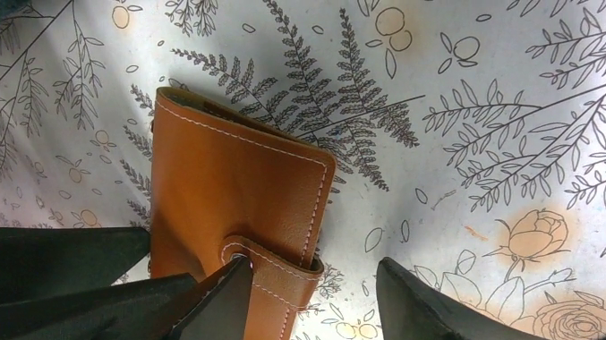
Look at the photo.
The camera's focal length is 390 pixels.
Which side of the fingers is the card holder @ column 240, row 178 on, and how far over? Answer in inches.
The lateral offset of the card holder @ column 240, row 178 from the gripper fingertips is 1.0 in to the left.
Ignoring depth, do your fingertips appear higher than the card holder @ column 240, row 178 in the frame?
No.
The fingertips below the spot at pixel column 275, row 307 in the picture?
No.
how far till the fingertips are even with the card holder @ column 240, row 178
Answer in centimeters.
To be level with the card holder @ column 240, row 178, the gripper must still advance 2.1 cm.
